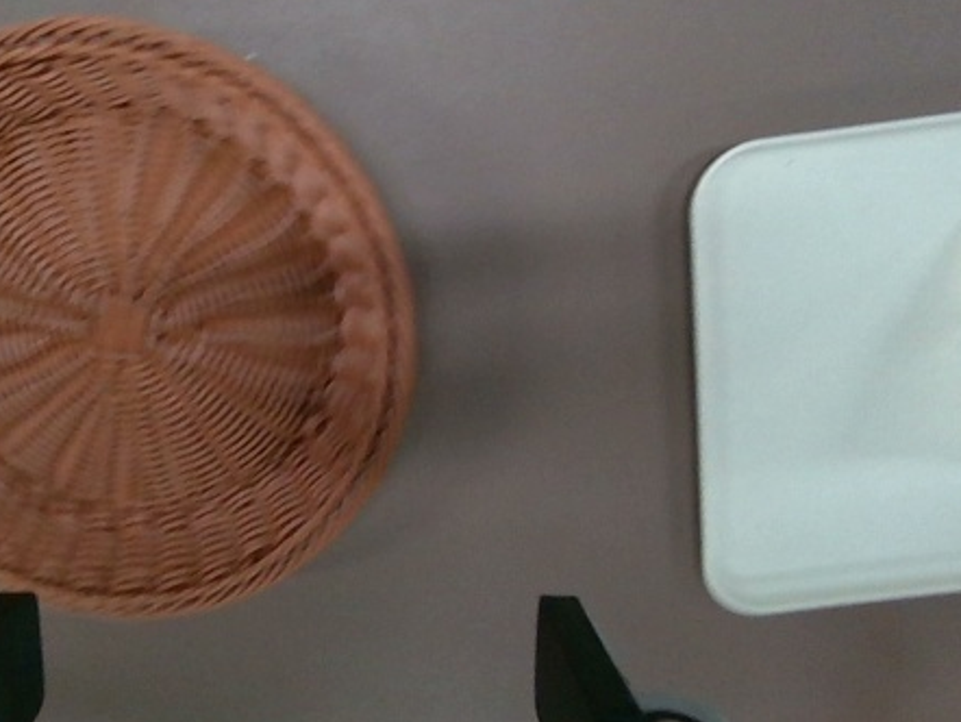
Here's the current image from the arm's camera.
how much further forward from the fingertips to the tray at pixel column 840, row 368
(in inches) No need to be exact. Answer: 11 inches
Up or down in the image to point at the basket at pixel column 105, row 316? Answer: Up
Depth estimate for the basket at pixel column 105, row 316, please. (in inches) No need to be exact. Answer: 17 inches
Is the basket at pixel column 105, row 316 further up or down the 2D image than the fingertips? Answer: Up
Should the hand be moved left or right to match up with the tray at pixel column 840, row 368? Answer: Right
